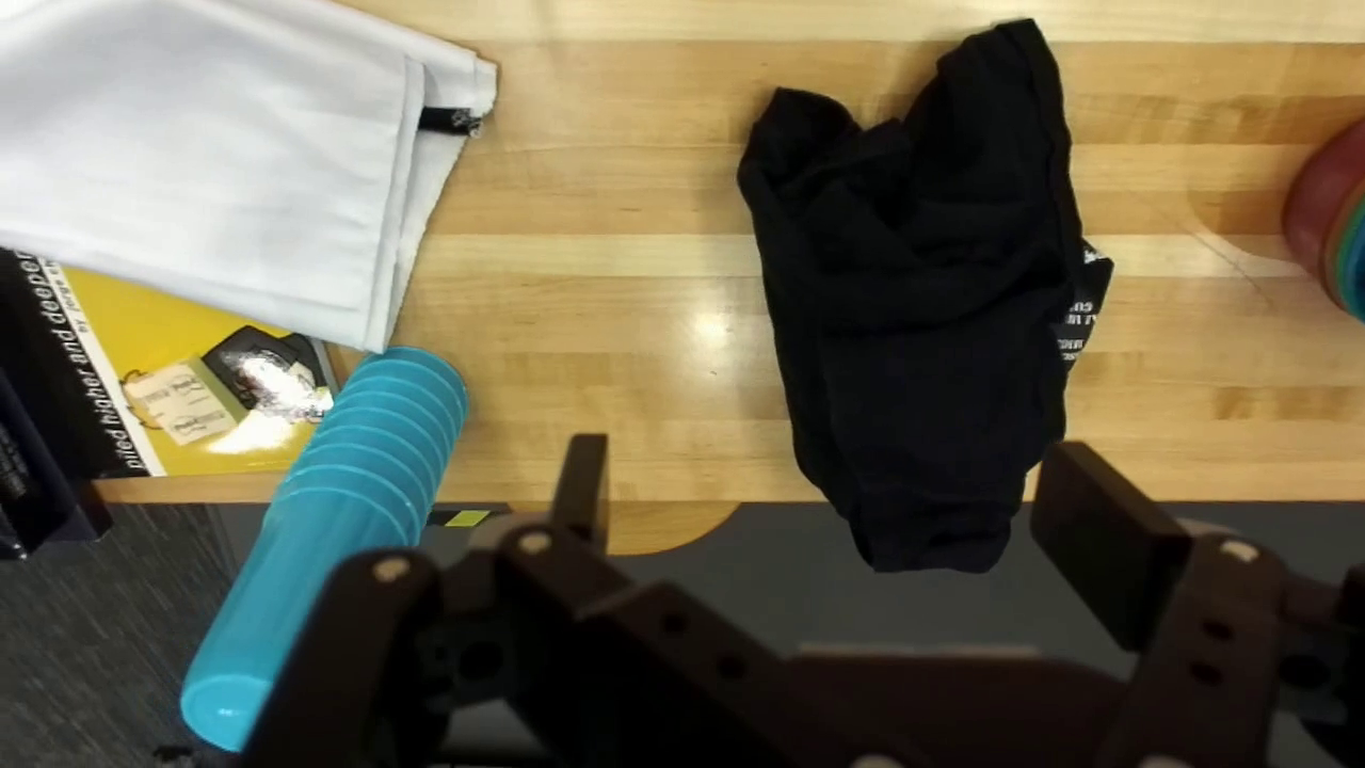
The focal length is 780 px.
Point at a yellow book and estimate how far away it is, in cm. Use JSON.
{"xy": [193, 374], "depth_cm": 48.0}
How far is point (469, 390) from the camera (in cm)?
50.9
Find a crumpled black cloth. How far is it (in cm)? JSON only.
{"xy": [917, 299], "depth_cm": 34.5}
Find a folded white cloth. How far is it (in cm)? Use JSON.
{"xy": [214, 160], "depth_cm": 39.7}
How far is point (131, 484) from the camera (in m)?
0.548
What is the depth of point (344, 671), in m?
0.087
